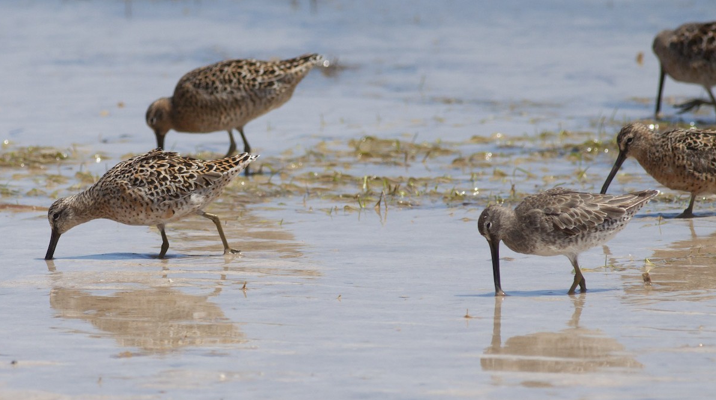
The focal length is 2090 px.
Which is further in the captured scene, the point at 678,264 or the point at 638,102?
the point at 638,102

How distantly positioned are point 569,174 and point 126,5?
24.9 meters

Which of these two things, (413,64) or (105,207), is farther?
(413,64)

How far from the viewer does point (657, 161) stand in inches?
635

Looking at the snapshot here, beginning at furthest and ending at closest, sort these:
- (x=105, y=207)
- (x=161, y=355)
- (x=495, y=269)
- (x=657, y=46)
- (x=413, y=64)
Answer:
(x=413, y=64) > (x=657, y=46) > (x=105, y=207) > (x=495, y=269) > (x=161, y=355)

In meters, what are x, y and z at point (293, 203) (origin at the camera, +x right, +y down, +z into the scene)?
(-0.53, 0.03, 17.12)

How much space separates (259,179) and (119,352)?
9937mm

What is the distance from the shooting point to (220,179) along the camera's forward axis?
46.6 ft

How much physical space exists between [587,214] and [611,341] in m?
2.27

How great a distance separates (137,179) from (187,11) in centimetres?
2817

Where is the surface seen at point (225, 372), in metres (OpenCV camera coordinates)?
(-0.55, 0.71, 8.66)

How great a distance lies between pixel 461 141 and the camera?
22.0 meters

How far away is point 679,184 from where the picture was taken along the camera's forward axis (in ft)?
52.0

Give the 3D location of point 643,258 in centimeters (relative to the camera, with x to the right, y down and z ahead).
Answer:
(176, 36, 1287)

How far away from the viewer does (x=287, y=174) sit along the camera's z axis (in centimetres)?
1938

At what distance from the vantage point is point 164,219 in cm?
1395

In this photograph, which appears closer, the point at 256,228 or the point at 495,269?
the point at 495,269

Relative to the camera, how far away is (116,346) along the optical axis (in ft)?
30.7

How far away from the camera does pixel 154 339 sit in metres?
9.62

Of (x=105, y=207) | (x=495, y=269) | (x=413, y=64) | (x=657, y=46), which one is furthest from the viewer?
(x=413, y=64)

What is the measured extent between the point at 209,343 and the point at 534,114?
51.8 ft

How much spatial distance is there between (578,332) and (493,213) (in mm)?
2032

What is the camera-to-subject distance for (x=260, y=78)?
20.9m
